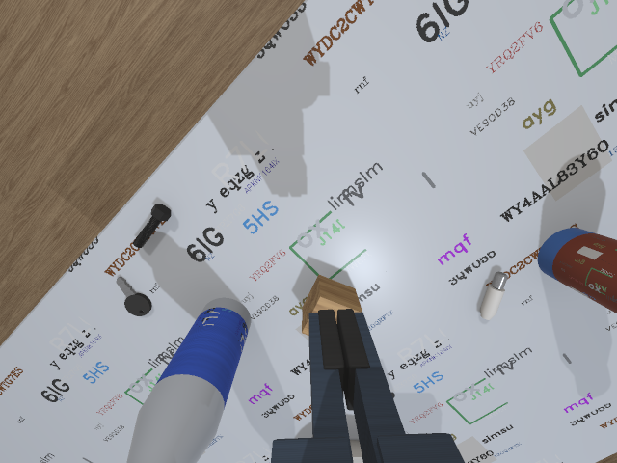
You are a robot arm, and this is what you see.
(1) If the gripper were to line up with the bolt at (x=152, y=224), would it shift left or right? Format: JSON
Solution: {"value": "left"}
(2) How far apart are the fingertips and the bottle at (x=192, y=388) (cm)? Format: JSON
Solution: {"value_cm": 9.6}
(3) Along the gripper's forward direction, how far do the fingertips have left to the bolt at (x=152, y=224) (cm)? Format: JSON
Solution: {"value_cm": 9.8}
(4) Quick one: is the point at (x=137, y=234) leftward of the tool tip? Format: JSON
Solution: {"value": true}
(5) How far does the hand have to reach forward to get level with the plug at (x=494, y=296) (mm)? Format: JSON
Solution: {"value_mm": 88}
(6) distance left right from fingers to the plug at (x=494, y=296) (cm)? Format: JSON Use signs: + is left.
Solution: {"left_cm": -14.9}
